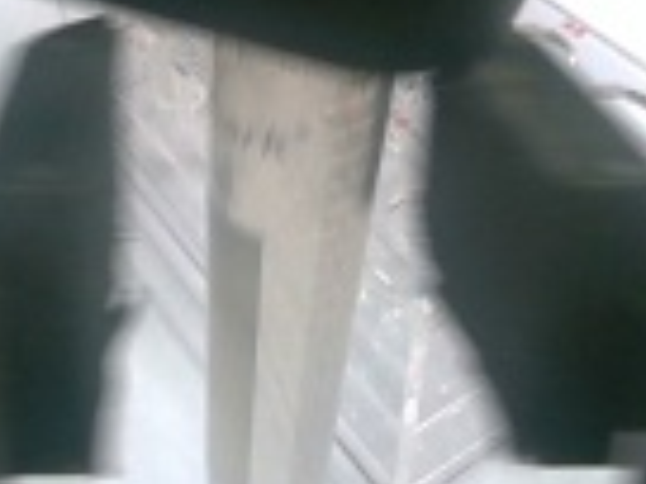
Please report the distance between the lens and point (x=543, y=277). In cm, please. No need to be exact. 10 centimetres
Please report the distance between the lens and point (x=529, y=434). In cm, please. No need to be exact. 11 centimetres
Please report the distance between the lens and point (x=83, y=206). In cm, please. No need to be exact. 9 centimetres
